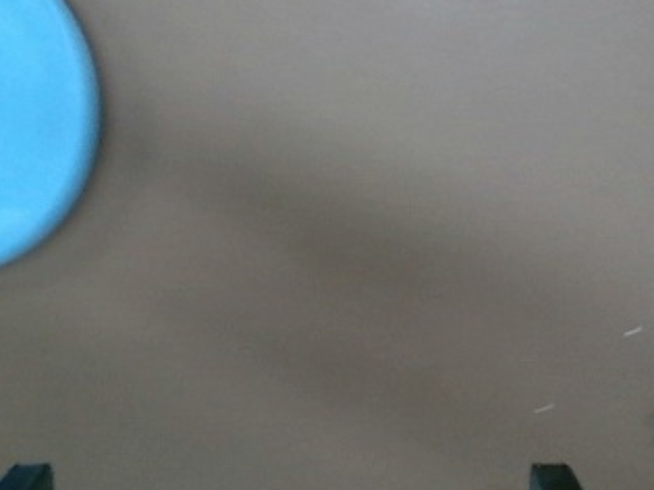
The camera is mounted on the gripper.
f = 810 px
The range from the camera to the spot at <607, 455> is 48 centimeters.
From the viewpoint of this photo, the spot at <175, 11> is 43 centimeters away.
The actual distance between the spot at <109, 422> and the spot at <106, 63> is close to 21 centimeters.
The z-distance from the camera to the spot at <648, 243> is 45 centimeters.
The distance between the lens and the spot at <106, 63> is 44 centimeters.
As the crow flies, the spot at <648, 243> to the spot at <144, 183> is 29 centimeters.
